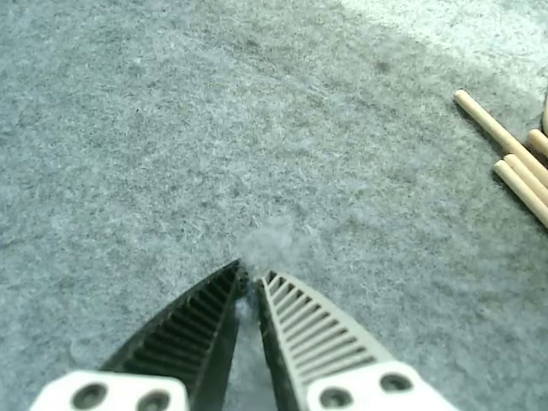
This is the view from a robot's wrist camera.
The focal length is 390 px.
> Depth estimate for the point at [135, 170], please.
6.9 inches
> What's the straight distance from the point at [157, 86] over to the point at [80, 139]?
1.7 inches
> Between the point at [433, 118] and the point at [516, 184], what's the distance?
1.9 inches
> At what distance from the camera does the point at [157, 86] appear?
7.5 inches
